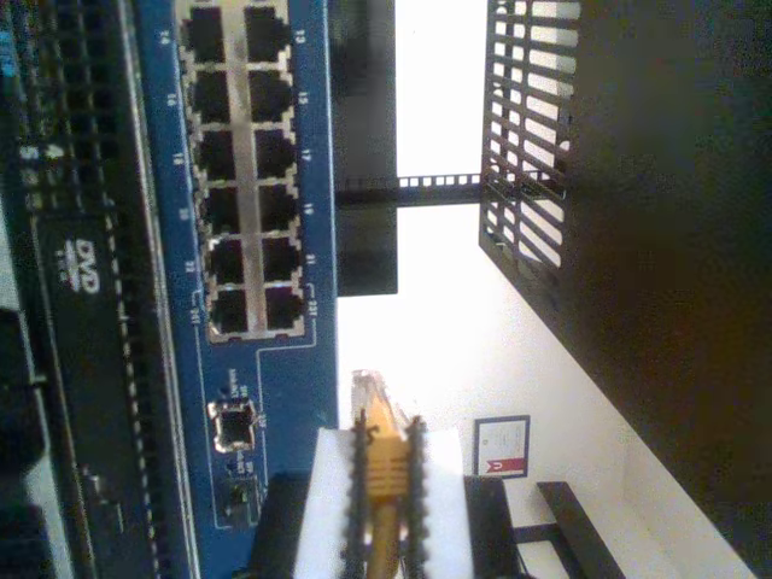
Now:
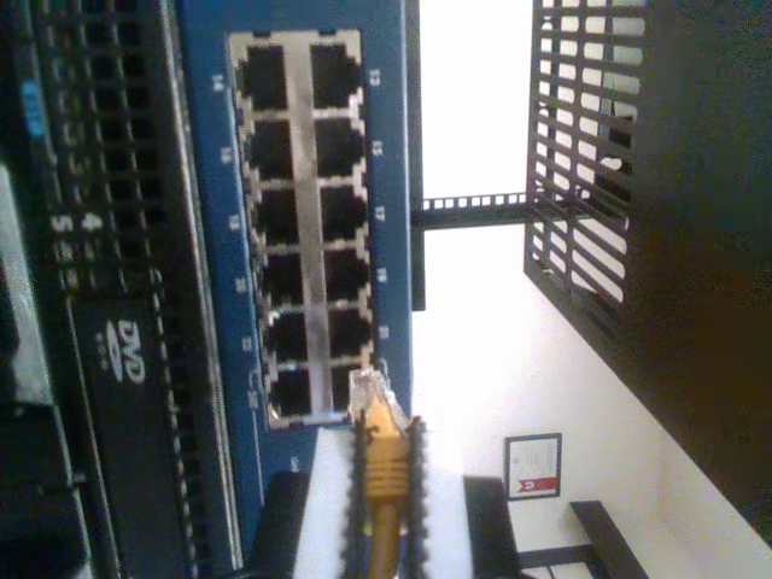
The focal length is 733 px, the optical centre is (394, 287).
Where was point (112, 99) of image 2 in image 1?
[75, 49]
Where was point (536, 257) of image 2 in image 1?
[490, 231]
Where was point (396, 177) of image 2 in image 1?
[319, 124]
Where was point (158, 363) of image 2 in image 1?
[110, 277]
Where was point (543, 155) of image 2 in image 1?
[497, 133]
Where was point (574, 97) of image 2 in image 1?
[522, 77]
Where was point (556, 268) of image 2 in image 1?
[507, 240]
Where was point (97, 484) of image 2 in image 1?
[56, 386]
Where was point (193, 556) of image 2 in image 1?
[140, 450]
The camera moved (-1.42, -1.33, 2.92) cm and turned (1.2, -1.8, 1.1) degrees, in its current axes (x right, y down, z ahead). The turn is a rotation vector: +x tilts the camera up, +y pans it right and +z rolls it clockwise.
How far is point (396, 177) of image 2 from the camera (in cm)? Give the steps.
Same point in image 1: (319, 124)
Lens distortion: small
Without the rotation = (319, 124) rotated by (-1.2, 1.8, -1.1) degrees = (340, 142)
Shift in x = 340 - 396 = -56 px
Pixels from centre = 340 - 394 = -54 px
Depth = (focal length · move right - pixels from centre · move ahead) / shift = (733 · (-1.42) - (-54) · 2.92) / (-56) = (-1040.86 - (-157.68)) / (-56) = -883.18 / (-56) = 15.8 cm
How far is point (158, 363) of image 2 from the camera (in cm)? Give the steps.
Same point in image 1: (110, 277)
Lens distortion: small
Without the rotation = (110, 277) rotated by (-1.2, 1.8, -1.1) degrees = (136, 298)
Shift in y = 298 - 363 = -65 px
Pixels from centre = 298 - 287 = 11 px
Depth = (focal length · move down - pixels from centre · move ahead) / shift = (733 · (-1.33) - 11 · 2.92) / (-65) = (-974.89 - 32.12) / (-65) = -1007.01 / (-65) = 15.5 cm
